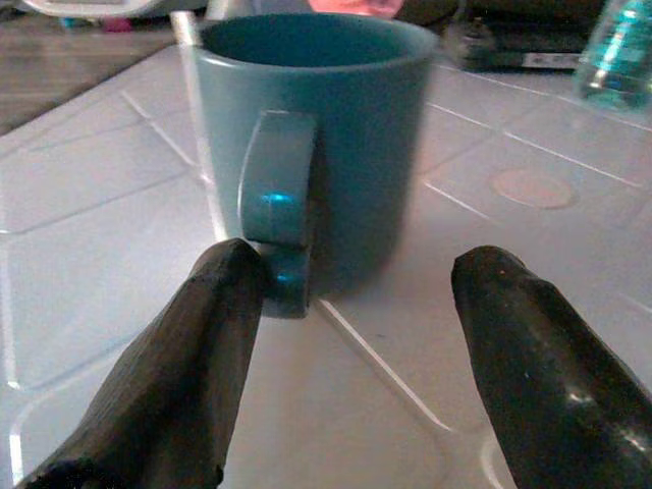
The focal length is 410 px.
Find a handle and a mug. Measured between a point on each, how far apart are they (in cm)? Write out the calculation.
Handle: at (275, 213), depth: about 8.8 cm
Mug: at (311, 97), depth: about 10.0 cm
Gap in the image plane: about 3.0 cm
Depth gap = 10.0 - 8.8 = 1.2 cm
Total distance = sqrt(gap in the image plane^2 + depth gap^2) = sqrt(3.0^2 + 1.2^2) = 3.2 cm
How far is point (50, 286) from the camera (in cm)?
15.9
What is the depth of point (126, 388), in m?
0.056
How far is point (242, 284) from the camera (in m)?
0.081
